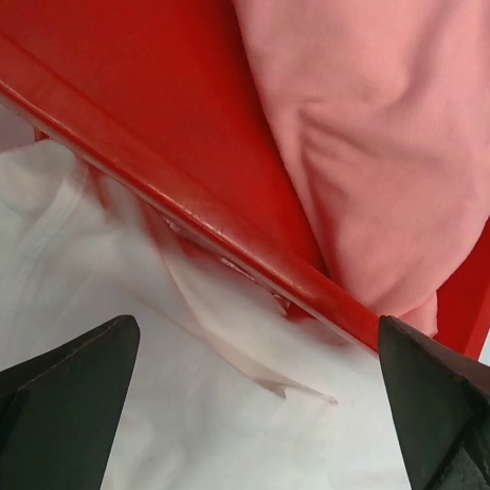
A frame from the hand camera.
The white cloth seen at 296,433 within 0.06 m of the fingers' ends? no
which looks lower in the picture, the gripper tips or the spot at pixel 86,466 the spot at pixel 86,466
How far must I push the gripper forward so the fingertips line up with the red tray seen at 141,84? approx. 0.112 m
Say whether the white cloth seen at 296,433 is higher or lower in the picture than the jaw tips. lower
